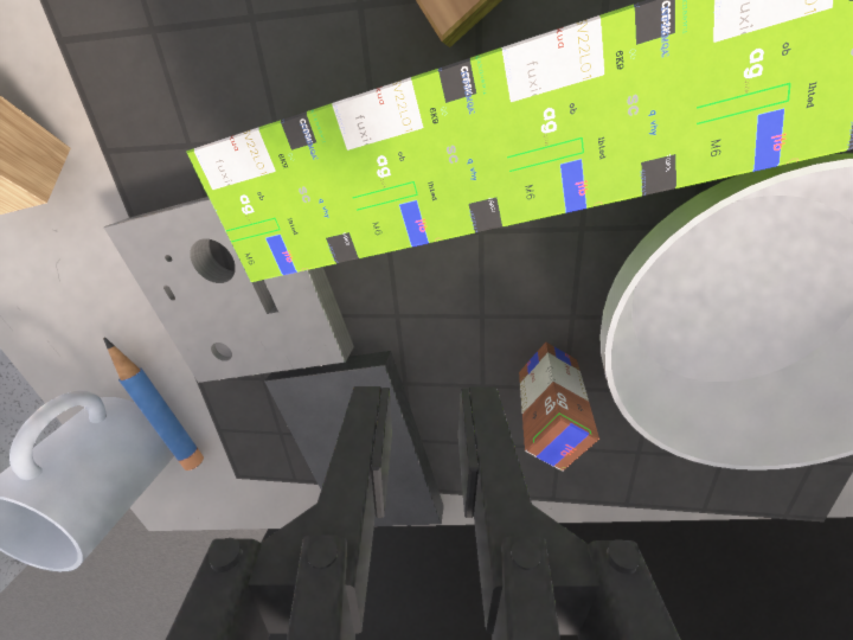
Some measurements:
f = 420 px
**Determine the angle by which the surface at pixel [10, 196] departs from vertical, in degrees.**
52°.

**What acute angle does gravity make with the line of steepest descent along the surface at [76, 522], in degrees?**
0°.

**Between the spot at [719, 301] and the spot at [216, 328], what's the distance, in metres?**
0.28 metres.

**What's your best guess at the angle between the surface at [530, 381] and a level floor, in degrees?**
90°.

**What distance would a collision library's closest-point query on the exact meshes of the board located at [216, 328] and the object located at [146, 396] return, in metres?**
0.05 metres.

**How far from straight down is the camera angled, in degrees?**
30°.

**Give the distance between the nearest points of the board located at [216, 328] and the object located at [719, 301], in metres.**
0.14 metres.

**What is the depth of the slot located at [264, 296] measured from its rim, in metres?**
0.01 metres.

